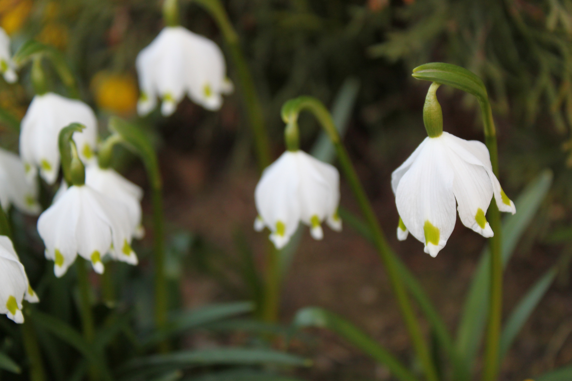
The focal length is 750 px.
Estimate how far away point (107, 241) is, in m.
0.144
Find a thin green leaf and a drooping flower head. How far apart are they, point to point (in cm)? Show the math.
Thin green leaf: at (483, 274), depth ≈ 18.3 cm
Drooping flower head: at (444, 186), depth ≈ 12.7 cm
Difference in the image plane ≈ 3.0 cm
Depth difference = 18.3 - 12.7 = 5.6 cm
Distance = sqrt(difference in the image plane^2 + depth difference^2) = sqrt(3.0^2 + 5.6^2) = 6.4 cm
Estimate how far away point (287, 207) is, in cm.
15.0
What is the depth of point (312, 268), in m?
0.272
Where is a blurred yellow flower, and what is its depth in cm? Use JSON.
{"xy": [115, 92], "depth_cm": 29.5}
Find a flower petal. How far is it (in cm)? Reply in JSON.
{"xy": [428, 197], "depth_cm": 12.7}
